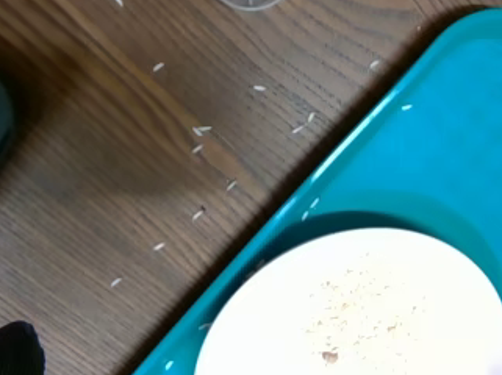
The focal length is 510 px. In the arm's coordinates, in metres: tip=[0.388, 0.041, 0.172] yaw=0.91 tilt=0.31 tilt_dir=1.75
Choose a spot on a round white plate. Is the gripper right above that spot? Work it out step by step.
Round white plate: pixel (355, 357)
Going straight down, the gripper lands at: (212, 161)
Gap right in the image ≈ 0.081 m
Gap up in the image ≈ -0.118 m
Image right, in the arm's axes = (cos(yaw), sin(yaw)) = (cos(0.91), sin(0.91)) = (0.614, 0.790)
Image up, in the arm's axes = (-sin(yaw), cos(yaw)) = (-0.790, 0.614)
Move = gap right × image right + gap up × image up = 0.081 × (0.614, 0.790) + (-0.118) × (-0.790, 0.614) = (0.143, -0.008) m
New position = tip + move = (0.388, 0.041) + (0.143, -0.008) = (0.531, 0.033) m
Distance to move = √(0.143² + (-0.008)²) = 0.143 m
Lined up (within 0.02 m)? 0.143 ≥ 0.02, so no
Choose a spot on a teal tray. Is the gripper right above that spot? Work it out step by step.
Teal tray: pixel (494, 157)
Going straight down, the gripper lands at: (212, 161)
Gap right in the image ≈ 0.162 m
Gap up in the image ≈ -0.001 m
Image right, in the arm's axes = (cos(yaw), sin(yaw)) = (cos(0.91), sin(0.91)) = (0.614, 0.790)
Image up, in the arm's axes = (-sin(yaw), cos(yaw)) = (-0.790, 0.614)
Move = gap right × image right + gap up × image up = 0.162 × (0.614, 0.790) + (-0.001) × (-0.790, 0.614) = (0.100, 0.127) m
New position = tip + move = (0.388, 0.041) + (0.100, 0.127) = (0.488, 0.168) m
Distance to move = √(0.100² + 0.127²) = 0.162 m
Lined up (within 0.02 m)? 0.162 ≥ 0.02, so no
